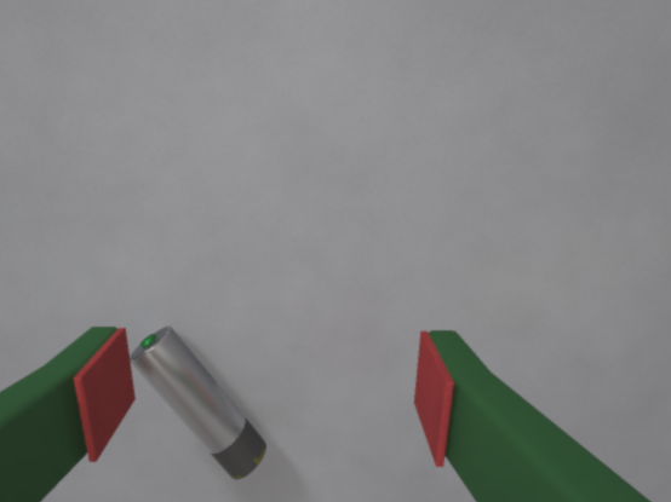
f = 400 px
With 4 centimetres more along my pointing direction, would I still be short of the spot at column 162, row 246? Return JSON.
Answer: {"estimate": false}
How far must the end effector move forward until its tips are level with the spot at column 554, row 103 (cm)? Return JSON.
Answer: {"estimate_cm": 1.9}
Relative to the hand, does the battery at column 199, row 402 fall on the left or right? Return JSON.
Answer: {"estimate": "left"}
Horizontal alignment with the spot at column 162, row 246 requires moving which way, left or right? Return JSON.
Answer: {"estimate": "left"}
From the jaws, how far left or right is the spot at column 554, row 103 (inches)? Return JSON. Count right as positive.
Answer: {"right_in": 2.9}
